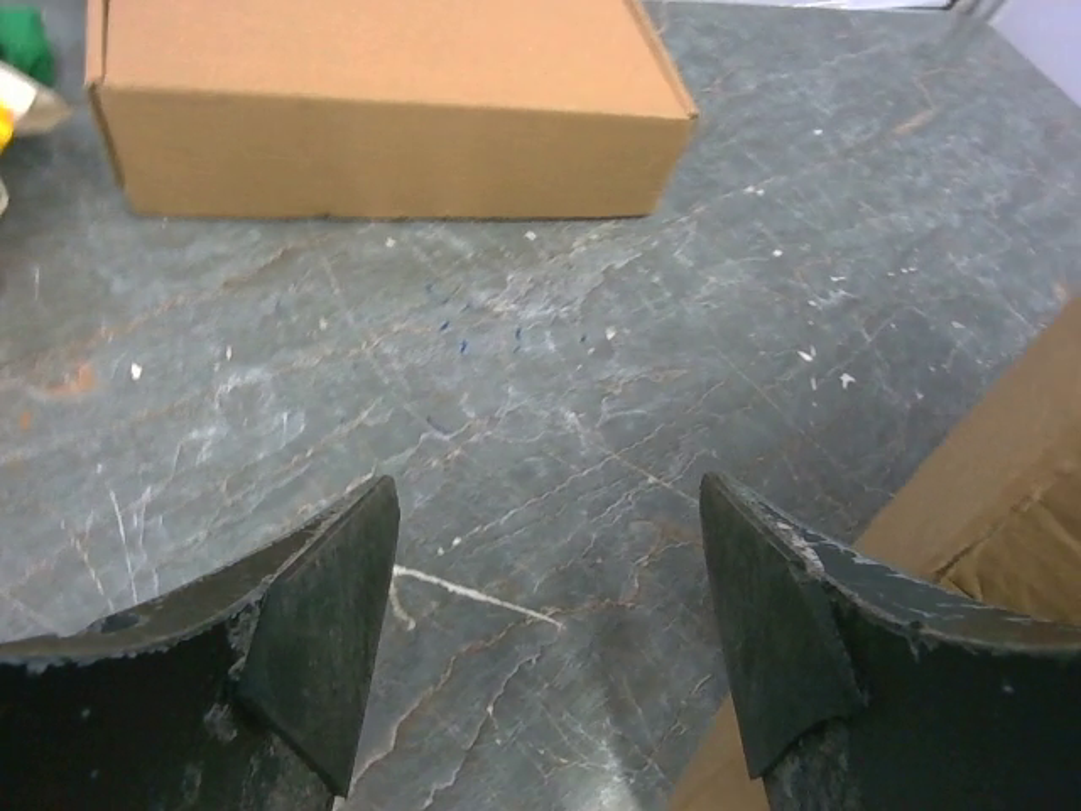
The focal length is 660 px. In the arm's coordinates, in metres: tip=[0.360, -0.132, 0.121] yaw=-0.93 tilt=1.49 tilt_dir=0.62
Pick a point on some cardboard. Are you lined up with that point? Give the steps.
Cardboard: pixel (242, 108)
Going straight down, the gripper lands at: (473, 625)
Error right in the image ≈ -0.111 m
Error up in the image ≈ 0.175 m
Image right, in the arm's axes = (cos(yaw), sin(yaw)) = (cos(-0.93), sin(-0.93)) = (0.598, -0.802)
Image up, in the arm's axes = (-sin(yaw), cos(yaw)) = (0.802, 0.598)
Move = error right * image right + error up * image up = -0.111 * (0.598, -0.802) + 0.175 * (0.802, 0.598) = (0.074, 0.194) m
Target = tip + move = (0.360, -0.132) + (0.074, 0.194) = (0.434, 0.062) m
Distance to move = sqrt(0.074^2 + 0.194^2) = 0.208 m
Lined up (within 0.02 m)? 0.208 >= 0.02, so no
